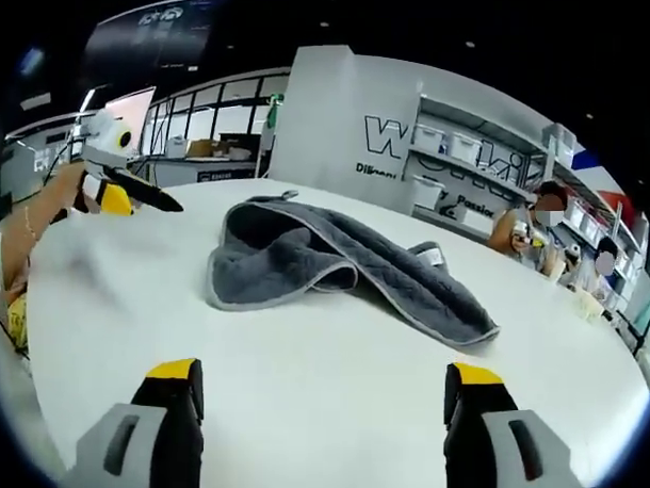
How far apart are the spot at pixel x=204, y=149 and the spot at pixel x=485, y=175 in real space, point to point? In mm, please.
3202 mm
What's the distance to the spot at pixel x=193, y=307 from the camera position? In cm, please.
19.9 cm
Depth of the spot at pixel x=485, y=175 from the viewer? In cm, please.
163.5 cm
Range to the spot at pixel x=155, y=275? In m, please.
0.226 m
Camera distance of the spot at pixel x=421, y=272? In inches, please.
11.5 in
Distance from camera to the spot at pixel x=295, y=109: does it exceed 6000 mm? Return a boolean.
false
